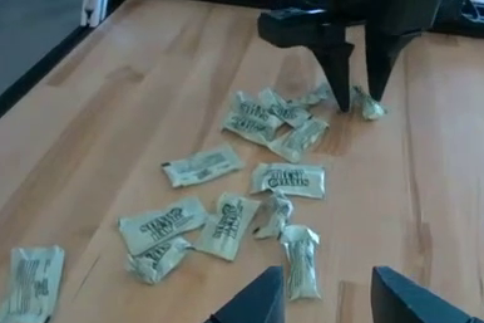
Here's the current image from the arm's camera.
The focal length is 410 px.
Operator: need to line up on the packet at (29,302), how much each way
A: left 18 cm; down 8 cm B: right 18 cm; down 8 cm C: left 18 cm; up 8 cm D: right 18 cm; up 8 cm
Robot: A
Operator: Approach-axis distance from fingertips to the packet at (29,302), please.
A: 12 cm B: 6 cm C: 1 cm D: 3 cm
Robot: A
